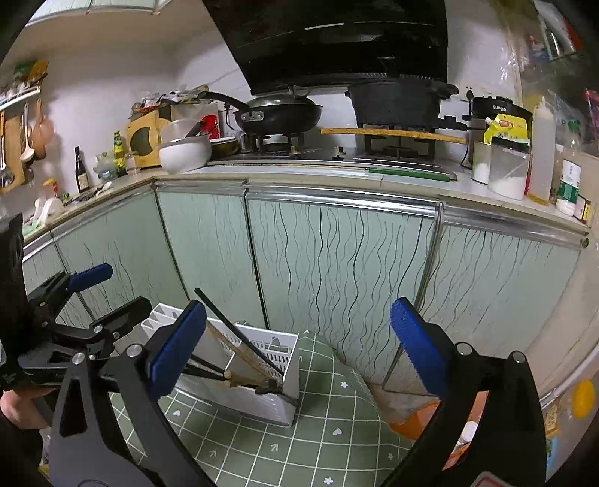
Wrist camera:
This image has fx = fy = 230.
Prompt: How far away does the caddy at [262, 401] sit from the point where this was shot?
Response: 24.0 cm

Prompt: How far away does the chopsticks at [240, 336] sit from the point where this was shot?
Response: 29.0 cm

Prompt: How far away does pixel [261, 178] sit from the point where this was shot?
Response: 52.9 cm

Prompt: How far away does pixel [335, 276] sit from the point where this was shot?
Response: 54.8 cm

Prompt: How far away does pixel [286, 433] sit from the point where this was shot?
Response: 28.4 cm

